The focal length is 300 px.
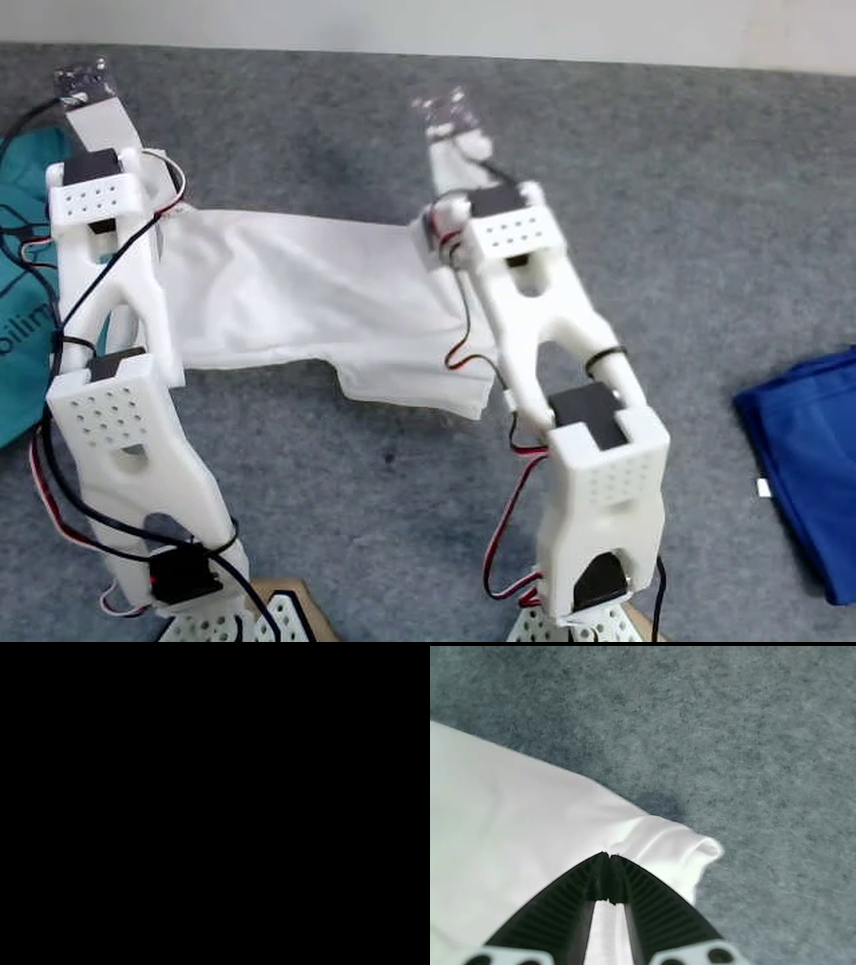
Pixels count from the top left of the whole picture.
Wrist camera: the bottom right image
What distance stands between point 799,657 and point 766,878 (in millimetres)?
137

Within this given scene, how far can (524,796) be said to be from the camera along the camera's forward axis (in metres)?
0.16

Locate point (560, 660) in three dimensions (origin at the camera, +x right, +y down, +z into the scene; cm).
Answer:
(-4.6, -8.4, 18.0)

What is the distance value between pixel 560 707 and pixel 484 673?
4.9 cm

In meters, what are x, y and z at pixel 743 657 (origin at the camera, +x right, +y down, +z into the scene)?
(0.064, -0.088, 0.184)

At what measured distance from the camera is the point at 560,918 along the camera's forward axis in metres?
0.09

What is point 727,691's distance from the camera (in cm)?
18.3

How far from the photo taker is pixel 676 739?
18.0cm

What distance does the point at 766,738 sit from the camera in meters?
0.18

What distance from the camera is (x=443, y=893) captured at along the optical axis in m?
0.17

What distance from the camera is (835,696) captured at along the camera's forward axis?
18.6cm

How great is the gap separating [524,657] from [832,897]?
23.0 centimetres

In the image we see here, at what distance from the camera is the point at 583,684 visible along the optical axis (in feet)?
0.59

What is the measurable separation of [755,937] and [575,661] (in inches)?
7.60

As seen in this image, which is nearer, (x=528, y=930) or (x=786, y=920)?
(x=528, y=930)

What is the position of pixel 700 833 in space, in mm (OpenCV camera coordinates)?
(36, 18, 178)

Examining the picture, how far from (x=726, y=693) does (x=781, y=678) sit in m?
0.04

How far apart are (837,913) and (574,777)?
17.3cm

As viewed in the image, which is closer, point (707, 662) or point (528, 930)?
point (528, 930)

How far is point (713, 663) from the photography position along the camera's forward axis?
18.3cm
